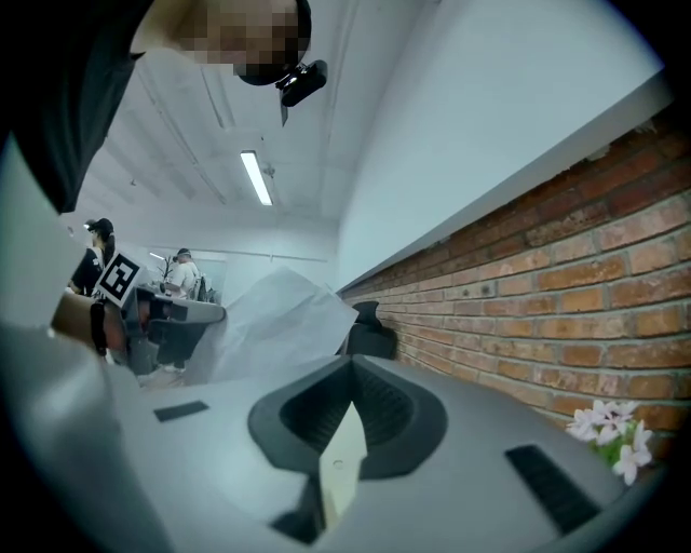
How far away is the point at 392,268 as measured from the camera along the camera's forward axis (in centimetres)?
116.7

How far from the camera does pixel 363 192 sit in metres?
1.64

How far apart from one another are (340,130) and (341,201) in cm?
150.1

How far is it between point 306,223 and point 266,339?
3.86m

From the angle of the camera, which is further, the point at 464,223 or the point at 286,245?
the point at 286,245

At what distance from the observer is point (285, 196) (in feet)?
9.78

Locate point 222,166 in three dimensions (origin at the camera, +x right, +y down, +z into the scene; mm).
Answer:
(-2319, -2002, 2219)

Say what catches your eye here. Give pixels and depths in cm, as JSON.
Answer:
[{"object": "sheet", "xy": [281, 324], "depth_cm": 24.4}]

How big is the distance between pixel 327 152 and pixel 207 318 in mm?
2547

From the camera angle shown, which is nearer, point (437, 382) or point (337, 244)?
point (437, 382)

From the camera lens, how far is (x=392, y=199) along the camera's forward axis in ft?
3.00

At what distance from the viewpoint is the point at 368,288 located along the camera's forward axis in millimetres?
1683

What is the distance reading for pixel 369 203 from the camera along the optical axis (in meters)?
1.39

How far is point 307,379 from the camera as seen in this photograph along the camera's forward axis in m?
0.07

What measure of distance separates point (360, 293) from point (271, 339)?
177.6 cm

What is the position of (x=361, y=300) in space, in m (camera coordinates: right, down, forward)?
(0.147, 0.303, 1.920)

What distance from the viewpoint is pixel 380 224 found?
1082 mm
